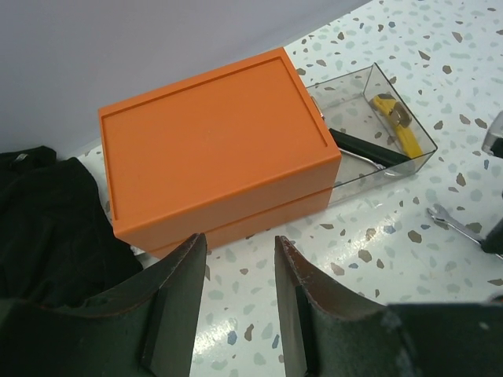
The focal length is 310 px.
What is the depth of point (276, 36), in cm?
57.3
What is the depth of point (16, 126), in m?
0.460
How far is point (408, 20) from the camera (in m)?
0.557
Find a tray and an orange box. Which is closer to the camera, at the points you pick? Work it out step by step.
Tray: at (413, 164), depth ≈ 39.3 cm
Orange box: at (213, 150), depth ≈ 31.5 cm
Depths: 31.5 < 39.3
Closer: orange box
